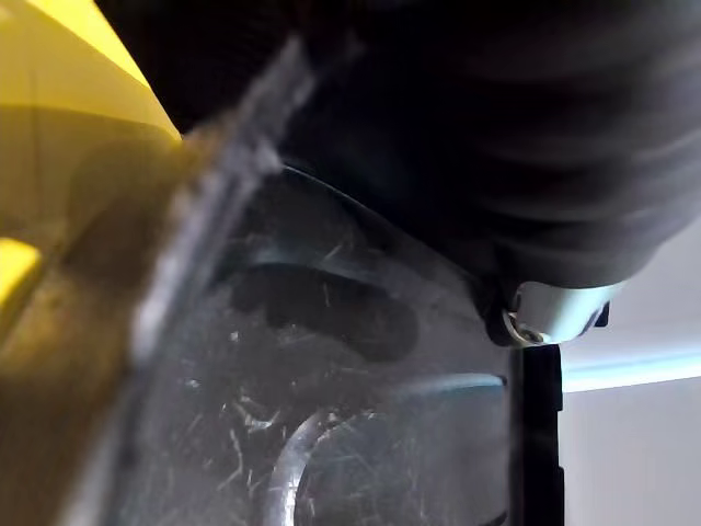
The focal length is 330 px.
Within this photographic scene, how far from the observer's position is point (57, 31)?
50 millimetres

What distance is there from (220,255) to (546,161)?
0.248ft

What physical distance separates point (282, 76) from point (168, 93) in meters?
0.03

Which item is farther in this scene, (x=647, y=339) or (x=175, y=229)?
(x=647, y=339)

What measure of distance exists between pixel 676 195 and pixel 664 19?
38mm

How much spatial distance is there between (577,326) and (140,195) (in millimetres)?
130

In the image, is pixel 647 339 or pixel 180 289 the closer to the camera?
pixel 180 289

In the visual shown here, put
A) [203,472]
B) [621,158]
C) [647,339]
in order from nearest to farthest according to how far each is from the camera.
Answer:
[621,158] < [203,472] < [647,339]

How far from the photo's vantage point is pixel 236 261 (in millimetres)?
86

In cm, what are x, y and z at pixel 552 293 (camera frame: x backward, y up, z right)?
(-10.0, -0.6, 5.9)

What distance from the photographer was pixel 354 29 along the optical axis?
0.192ft

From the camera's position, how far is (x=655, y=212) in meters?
0.07

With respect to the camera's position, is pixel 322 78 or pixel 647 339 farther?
pixel 647 339

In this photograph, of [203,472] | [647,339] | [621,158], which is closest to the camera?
[621,158]

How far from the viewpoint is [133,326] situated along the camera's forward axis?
64 mm

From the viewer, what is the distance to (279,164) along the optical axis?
0.09 m

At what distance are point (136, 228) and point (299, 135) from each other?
4.2 cm

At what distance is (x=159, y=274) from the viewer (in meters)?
0.07

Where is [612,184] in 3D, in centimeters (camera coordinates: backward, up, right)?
(-6.3, 1.7, 4.8)

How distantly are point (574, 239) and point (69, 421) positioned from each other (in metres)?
0.13

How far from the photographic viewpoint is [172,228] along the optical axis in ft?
0.23

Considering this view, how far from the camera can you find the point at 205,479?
0.08m

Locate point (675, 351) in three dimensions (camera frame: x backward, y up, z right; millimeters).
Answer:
(-606, -141, 587)
